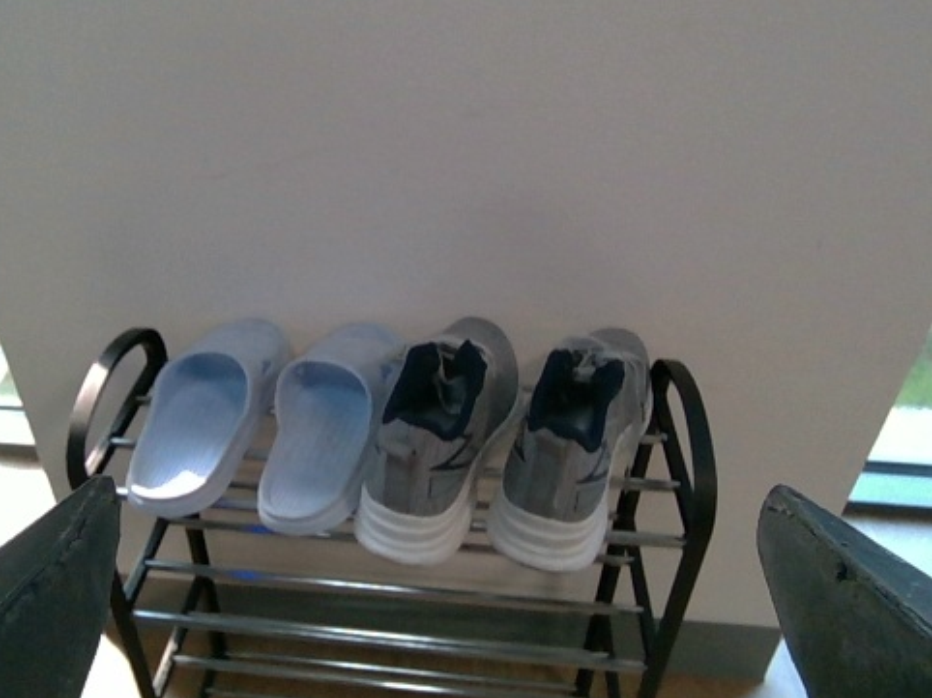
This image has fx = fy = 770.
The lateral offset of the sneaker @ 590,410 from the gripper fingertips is 124 mm right.
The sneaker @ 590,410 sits 480 mm from the camera.
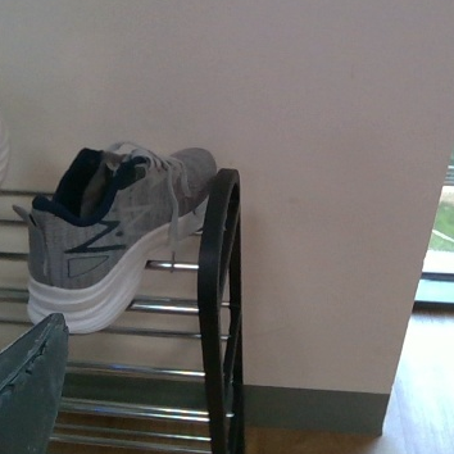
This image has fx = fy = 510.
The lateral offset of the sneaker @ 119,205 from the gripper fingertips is 105 mm left.
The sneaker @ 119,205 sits 413 mm from the camera.
